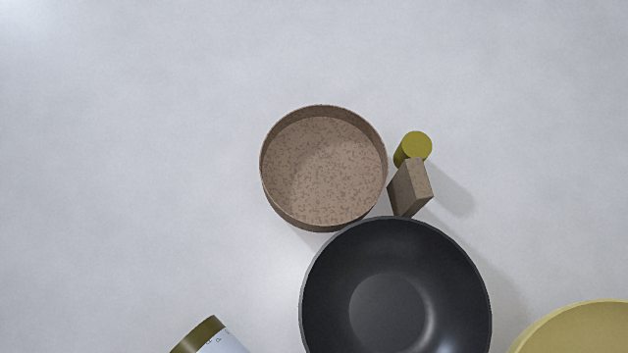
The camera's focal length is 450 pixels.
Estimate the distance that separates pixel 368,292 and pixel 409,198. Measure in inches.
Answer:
4.0 inches
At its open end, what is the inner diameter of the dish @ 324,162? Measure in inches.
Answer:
4.9 inches
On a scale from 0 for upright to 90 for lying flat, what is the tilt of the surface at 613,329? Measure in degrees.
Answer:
47°
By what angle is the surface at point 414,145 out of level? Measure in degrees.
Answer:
0°
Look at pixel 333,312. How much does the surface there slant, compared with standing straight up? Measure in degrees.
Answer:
58°
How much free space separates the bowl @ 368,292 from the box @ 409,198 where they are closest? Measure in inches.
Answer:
0.2 inches
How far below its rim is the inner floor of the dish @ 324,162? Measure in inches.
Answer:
1.0 inches
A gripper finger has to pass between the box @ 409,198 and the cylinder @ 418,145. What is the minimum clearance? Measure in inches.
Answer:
0.6 inches
